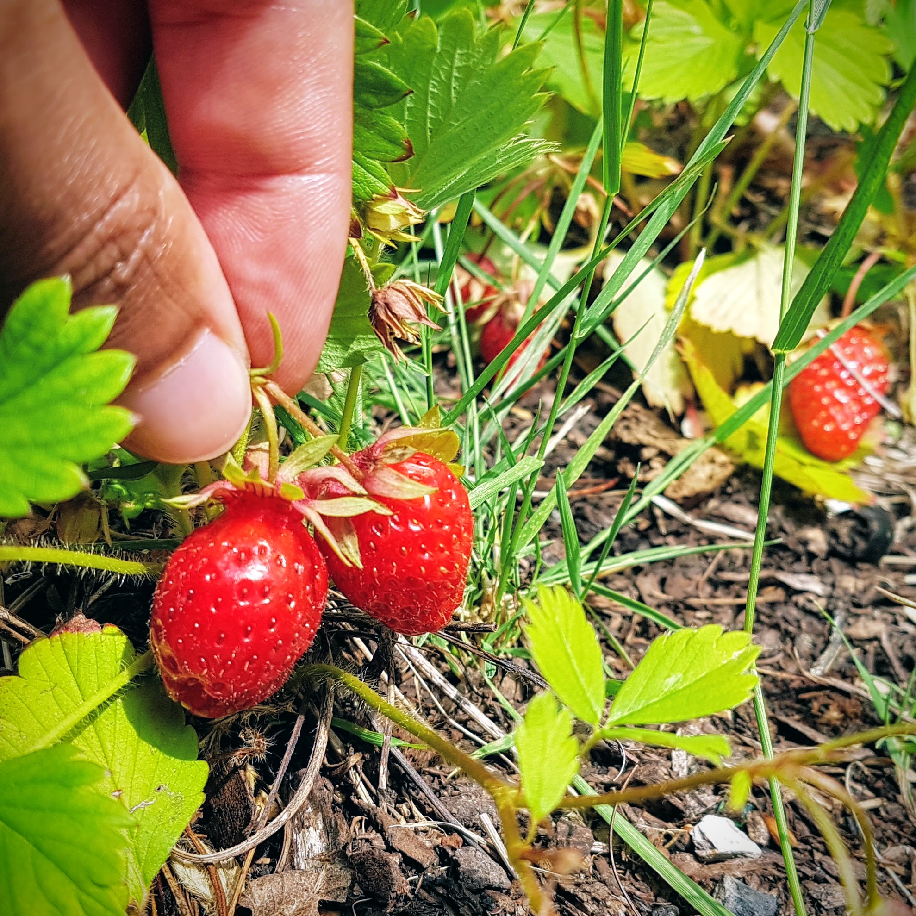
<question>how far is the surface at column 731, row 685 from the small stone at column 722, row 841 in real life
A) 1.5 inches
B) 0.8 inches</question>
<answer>A</answer>
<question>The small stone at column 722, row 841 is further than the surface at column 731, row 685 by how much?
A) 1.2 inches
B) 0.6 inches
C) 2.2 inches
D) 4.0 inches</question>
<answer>A</answer>
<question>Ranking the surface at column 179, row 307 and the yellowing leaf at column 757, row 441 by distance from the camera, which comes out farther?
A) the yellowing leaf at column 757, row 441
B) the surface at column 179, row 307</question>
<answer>A</answer>
